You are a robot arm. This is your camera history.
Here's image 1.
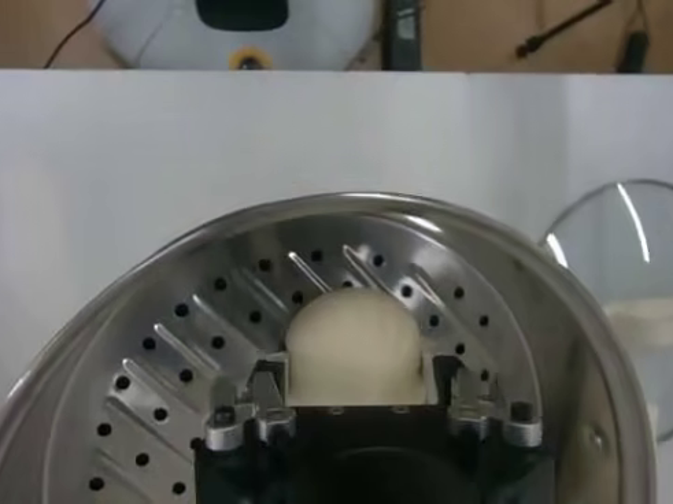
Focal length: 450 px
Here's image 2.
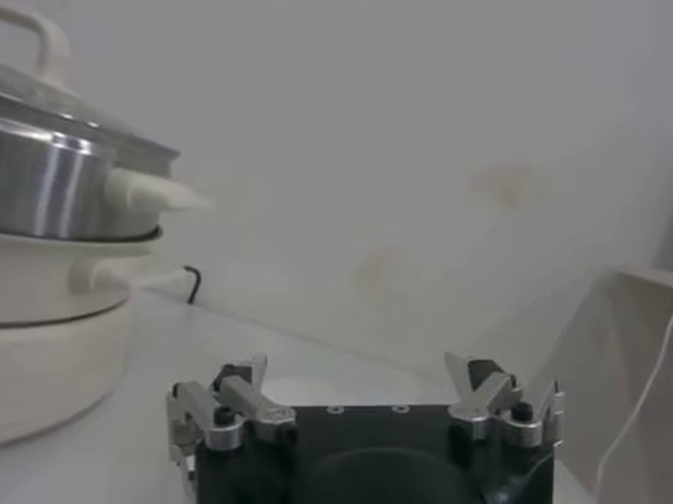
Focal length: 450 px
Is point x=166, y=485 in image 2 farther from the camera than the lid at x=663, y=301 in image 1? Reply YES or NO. NO
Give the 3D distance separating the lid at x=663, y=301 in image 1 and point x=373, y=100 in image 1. 38.5 centimetres
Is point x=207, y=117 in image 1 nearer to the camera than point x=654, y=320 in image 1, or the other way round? Point x=207, y=117 in image 1
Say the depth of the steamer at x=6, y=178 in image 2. 24.4 centimetres
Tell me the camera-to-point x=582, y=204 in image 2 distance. 70.0 centimetres
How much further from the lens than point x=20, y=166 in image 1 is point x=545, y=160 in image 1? 11.2 centimetres
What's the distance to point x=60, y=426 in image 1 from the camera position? 20.7 centimetres
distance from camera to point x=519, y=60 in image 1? 118.6 centimetres
